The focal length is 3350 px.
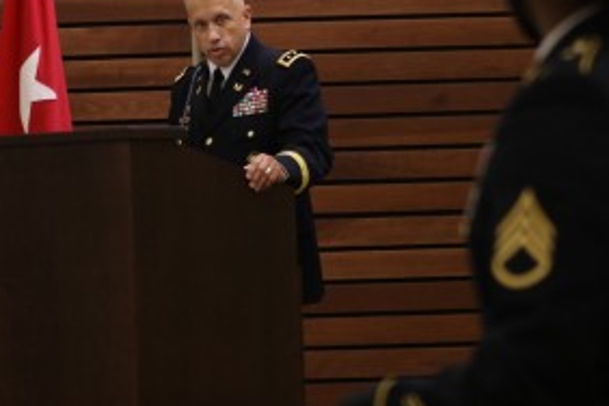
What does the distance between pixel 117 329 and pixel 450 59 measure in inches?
153

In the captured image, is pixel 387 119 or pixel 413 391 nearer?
pixel 413 391

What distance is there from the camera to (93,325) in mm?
8045

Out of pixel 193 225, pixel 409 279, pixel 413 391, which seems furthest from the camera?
pixel 409 279

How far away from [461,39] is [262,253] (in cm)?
359

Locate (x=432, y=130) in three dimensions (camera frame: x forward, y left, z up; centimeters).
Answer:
(1167, -45, 25)

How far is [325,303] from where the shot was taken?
1165cm

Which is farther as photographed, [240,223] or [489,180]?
[240,223]

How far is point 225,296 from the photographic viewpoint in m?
8.15

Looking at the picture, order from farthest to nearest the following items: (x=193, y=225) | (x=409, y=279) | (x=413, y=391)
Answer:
1. (x=409, y=279)
2. (x=193, y=225)
3. (x=413, y=391)

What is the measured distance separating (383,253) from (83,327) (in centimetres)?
368

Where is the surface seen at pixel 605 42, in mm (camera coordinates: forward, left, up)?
(3260, -293, 157)

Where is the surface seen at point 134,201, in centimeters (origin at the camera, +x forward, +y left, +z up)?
(796, 40, 0)

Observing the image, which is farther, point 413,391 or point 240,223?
point 240,223

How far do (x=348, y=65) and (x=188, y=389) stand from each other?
3.70m

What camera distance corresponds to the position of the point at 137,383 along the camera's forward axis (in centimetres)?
799

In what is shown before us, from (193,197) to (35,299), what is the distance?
0.45 m

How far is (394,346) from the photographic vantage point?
1161cm

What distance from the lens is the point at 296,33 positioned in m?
11.7

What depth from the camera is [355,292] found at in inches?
459

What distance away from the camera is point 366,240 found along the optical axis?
1165 centimetres

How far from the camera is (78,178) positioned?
26.3 feet

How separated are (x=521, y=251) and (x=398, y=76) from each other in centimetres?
868
